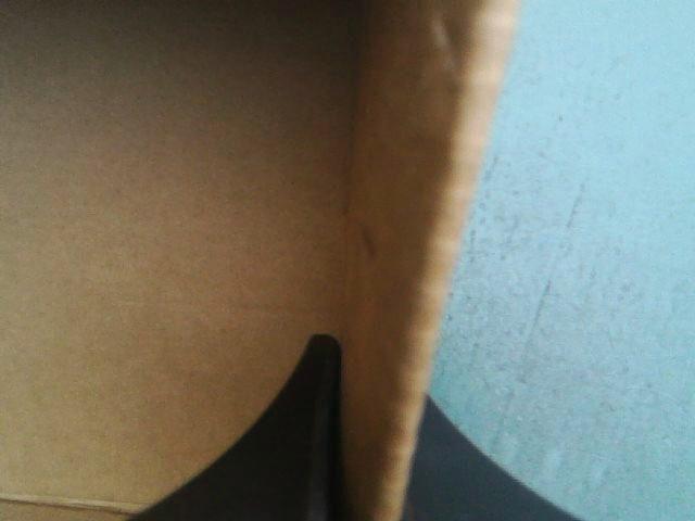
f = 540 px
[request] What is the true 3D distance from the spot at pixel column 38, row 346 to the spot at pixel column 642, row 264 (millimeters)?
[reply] 270 millimeters.
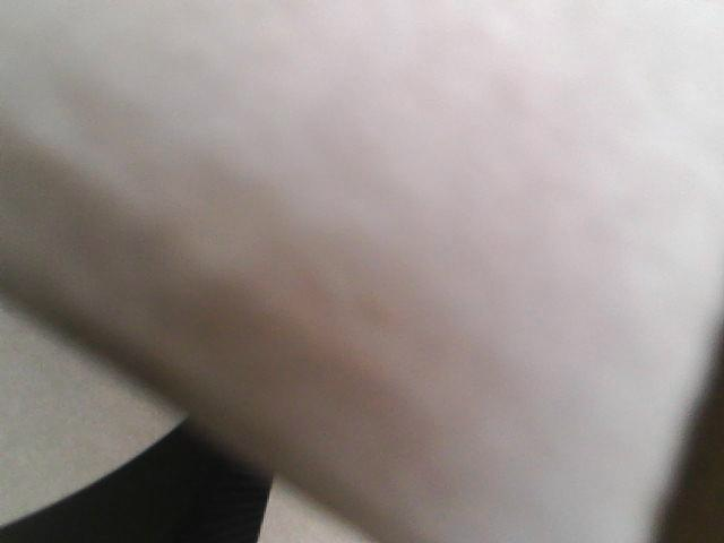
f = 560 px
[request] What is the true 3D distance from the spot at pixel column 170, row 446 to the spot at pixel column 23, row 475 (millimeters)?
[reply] 156 millimeters.
